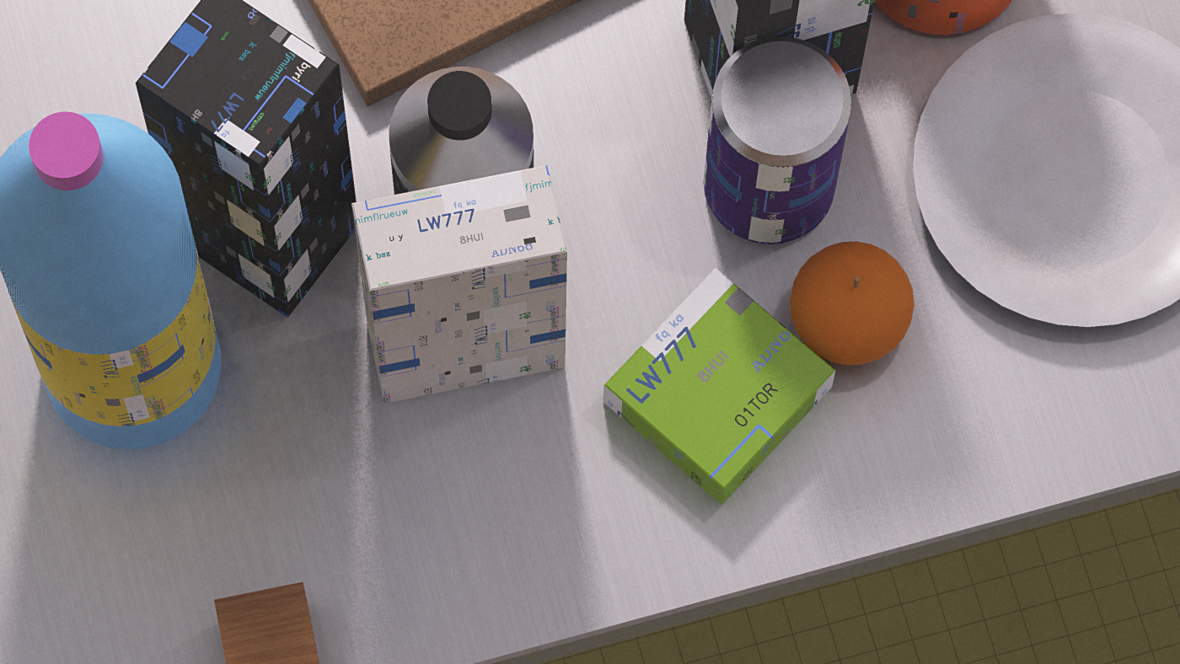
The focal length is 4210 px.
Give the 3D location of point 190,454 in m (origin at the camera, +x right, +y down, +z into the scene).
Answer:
(-0.196, 0.060, 2.066)

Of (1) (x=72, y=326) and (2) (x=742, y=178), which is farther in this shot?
(2) (x=742, y=178)

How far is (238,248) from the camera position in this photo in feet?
6.657

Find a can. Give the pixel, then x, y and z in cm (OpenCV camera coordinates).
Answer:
(775, 139), at (8.8, -9.1, 198.9)

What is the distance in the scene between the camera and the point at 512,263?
1.911 metres

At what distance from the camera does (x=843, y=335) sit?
203.9 cm

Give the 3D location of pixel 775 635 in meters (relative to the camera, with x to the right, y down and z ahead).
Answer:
(0.128, 0.211, 2.921)

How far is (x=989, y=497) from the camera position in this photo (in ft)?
6.770

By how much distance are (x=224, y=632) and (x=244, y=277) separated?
0.186 m

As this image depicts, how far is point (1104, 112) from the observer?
83.52 inches

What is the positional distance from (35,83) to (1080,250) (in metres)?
0.531

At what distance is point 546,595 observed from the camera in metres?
2.046

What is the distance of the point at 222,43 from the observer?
1.896m

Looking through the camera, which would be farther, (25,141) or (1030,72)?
(1030,72)

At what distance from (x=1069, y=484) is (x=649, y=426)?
20.9 cm

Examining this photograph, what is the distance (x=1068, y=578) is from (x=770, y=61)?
101.3 centimetres

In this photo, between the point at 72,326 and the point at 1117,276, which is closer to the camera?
the point at 72,326

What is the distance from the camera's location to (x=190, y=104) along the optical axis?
6.191 ft
